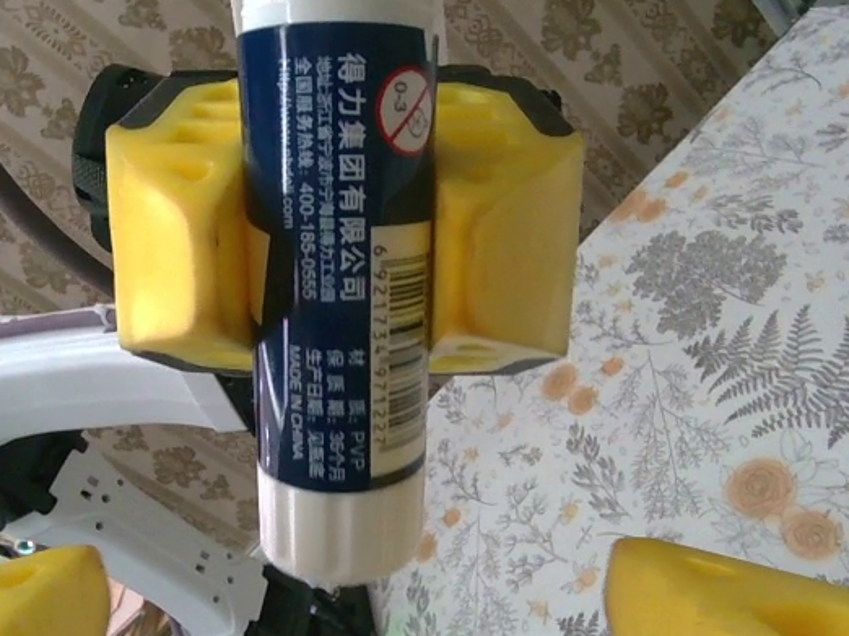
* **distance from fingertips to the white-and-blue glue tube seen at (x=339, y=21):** 7.3 centimetres
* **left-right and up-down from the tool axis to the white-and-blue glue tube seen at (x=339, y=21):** left: 0.2 centimetres and up: 7.3 centimetres
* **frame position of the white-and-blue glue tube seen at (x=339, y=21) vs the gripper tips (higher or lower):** higher
